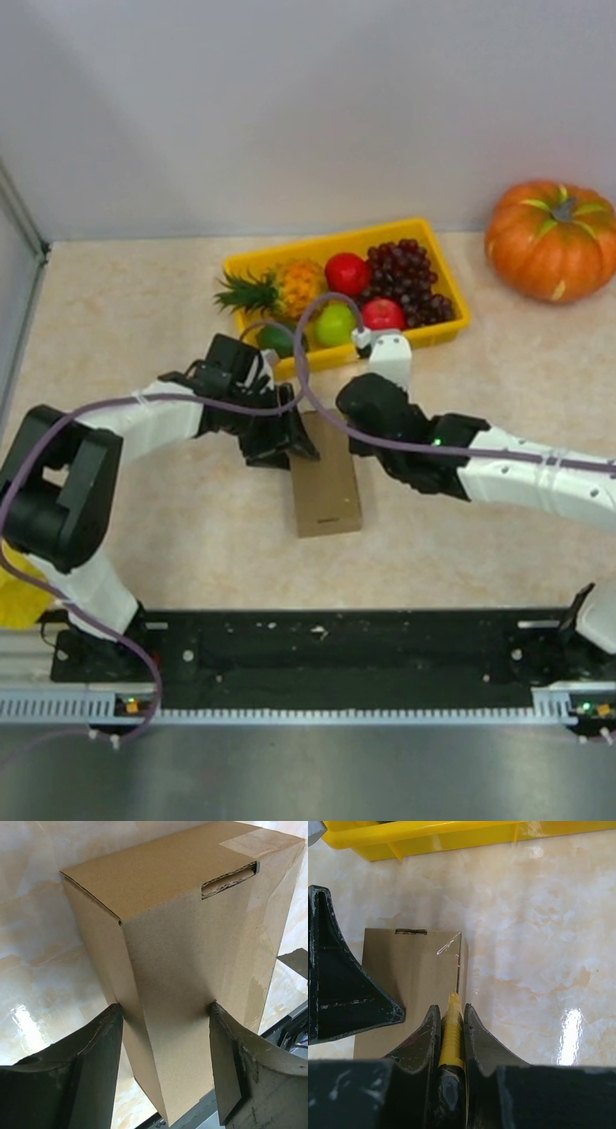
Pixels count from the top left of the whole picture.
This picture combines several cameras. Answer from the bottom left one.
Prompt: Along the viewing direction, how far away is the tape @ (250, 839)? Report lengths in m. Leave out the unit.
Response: 0.111

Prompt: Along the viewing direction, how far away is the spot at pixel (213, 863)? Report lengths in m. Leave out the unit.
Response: 0.098

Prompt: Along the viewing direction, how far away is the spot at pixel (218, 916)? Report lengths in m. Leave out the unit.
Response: 0.102

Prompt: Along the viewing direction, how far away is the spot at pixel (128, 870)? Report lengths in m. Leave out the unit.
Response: 0.102

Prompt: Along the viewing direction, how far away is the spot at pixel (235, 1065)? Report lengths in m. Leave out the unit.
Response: 0.083

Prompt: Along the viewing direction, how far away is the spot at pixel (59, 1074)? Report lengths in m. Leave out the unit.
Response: 0.059

